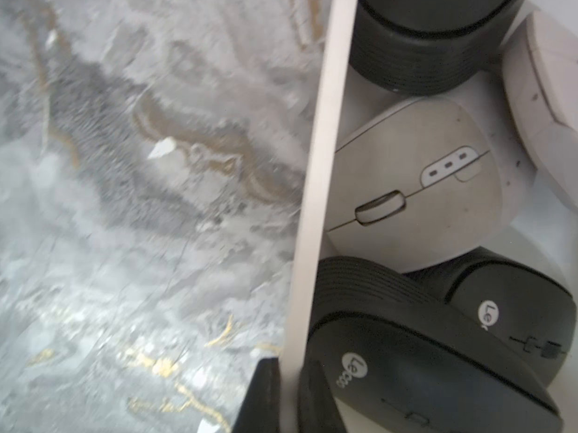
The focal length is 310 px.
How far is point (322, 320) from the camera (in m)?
0.10
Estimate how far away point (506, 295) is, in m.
0.13
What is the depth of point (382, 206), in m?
0.12
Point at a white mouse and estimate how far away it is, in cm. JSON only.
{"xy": [432, 178], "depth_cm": 11.9}
